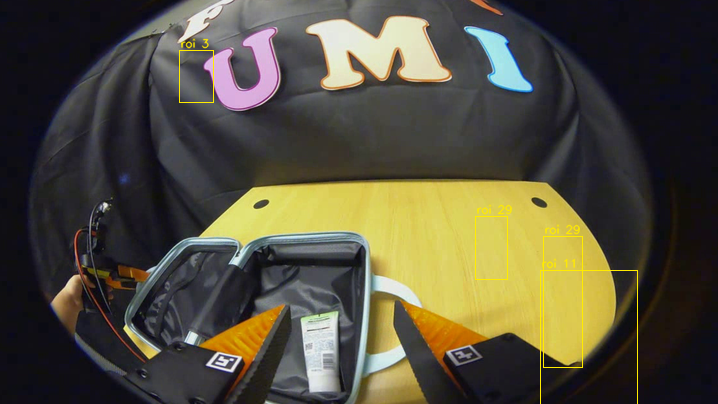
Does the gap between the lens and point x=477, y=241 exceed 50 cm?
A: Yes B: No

B

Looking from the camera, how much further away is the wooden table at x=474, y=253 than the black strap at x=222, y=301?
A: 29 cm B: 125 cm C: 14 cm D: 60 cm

C

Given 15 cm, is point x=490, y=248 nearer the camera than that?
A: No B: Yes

A

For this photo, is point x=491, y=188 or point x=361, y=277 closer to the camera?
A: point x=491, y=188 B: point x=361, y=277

B

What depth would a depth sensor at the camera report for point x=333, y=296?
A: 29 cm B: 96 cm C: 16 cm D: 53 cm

A

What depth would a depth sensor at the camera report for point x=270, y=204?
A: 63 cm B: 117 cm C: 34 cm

A

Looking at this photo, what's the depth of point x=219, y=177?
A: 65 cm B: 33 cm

A

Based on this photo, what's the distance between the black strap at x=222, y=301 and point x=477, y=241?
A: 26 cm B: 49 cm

B

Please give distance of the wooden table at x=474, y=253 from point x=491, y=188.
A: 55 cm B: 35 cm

B

